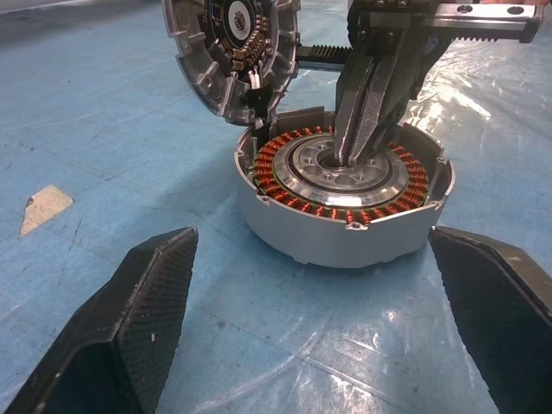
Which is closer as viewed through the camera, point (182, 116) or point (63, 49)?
point (182, 116)

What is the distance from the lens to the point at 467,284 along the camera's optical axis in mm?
82

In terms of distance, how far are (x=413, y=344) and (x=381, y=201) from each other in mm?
54

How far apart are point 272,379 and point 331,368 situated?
2.0 cm

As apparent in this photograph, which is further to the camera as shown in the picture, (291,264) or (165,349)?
(291,264)

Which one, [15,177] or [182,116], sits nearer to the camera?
[15,177]

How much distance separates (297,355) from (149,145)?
0.165m

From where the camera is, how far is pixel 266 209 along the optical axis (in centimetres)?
12.7

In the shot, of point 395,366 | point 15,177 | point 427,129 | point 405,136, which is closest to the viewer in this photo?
point 395,366

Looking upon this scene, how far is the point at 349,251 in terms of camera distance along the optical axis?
0.411 ft

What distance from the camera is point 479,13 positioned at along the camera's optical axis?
0.474ft

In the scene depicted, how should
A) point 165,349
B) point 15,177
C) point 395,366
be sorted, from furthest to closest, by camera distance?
point 15,177 → point 395,366 → point 165,349

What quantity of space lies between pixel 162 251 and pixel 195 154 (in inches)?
5.56

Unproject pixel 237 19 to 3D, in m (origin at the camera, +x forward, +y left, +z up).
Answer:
(0.154, 0.018, 0.087)

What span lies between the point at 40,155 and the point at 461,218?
0.805 feet

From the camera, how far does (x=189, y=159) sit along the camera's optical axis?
0.681ft

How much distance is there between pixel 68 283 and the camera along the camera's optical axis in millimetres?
137

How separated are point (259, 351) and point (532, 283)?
84mm

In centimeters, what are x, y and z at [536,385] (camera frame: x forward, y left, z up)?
(6.2, -4.8, -3.3)

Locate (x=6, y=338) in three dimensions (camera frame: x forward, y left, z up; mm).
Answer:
(119, 96, -46)

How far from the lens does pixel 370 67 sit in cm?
15.4

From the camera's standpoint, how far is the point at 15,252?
0.489 feet

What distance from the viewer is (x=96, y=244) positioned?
15.3cm
